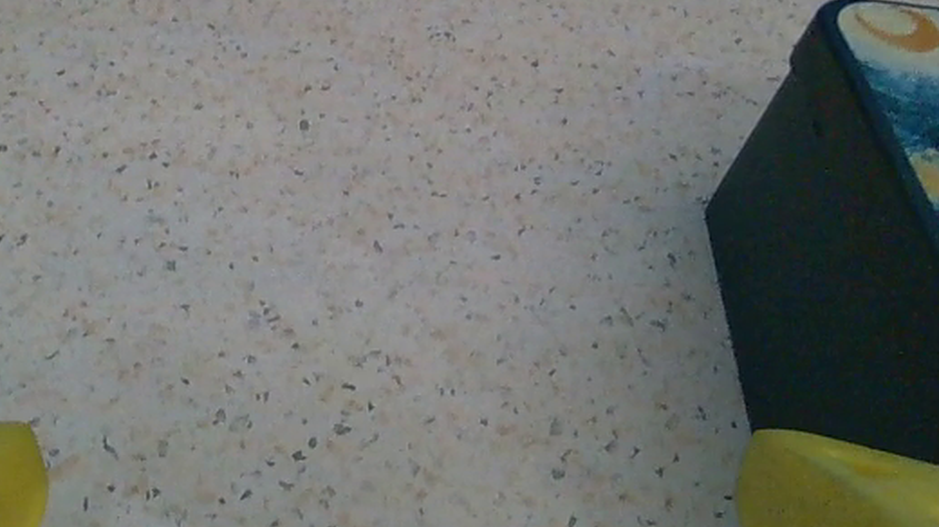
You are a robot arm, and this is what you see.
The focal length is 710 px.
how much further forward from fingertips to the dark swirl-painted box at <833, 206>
2.9 in ahead.
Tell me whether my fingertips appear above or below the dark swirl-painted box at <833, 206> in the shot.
In the shot, the fingertips are below the dark swirl-painted box at <833, 206>.
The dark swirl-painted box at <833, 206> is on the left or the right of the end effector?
Right for the dark swirl-painted box at <833, 206>.
